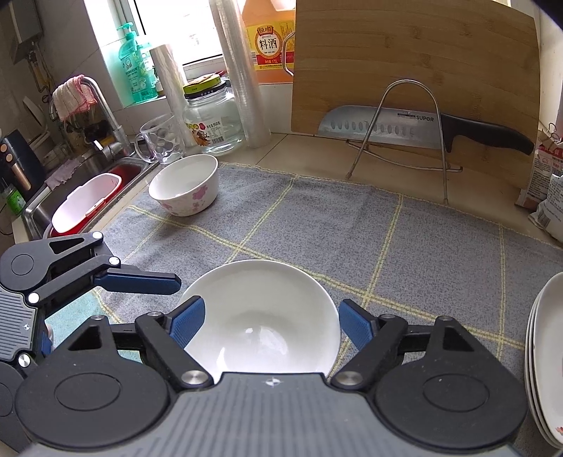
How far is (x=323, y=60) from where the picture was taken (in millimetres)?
293

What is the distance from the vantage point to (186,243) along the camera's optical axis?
0.319 metres

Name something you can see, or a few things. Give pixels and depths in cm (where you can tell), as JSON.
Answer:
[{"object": "flowered bowl", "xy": [185, 185]}, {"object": "bamboo cutting board", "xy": [415, 63], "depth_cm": 23.1}, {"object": "glass mug", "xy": [160, 142]}, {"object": "sink", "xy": [69, 188]}, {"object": "knife", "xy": [422, 128], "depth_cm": 25.7}, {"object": "white bowl", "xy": [260, 316], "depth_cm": 15.4}]

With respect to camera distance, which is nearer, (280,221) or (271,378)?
(271,378)

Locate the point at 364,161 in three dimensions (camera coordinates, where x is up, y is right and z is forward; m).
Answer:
(0.120, 0.143, 0.375)

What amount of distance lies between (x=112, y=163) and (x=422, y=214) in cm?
72.3

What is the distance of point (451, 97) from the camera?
22.5cm

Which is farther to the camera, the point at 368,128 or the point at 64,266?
the point at 368,128

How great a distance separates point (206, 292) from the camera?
0.155 meters

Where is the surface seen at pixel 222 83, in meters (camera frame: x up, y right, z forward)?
(0.279, -0.088, 0.405)

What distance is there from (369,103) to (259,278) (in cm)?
27.1

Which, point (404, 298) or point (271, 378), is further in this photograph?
point (404, 298)

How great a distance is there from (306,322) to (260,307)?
32 mm

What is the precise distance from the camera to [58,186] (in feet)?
2.392

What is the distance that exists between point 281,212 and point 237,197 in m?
0.068

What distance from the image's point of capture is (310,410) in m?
0.046

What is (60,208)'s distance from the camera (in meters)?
0.503

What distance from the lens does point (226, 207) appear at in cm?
34.4
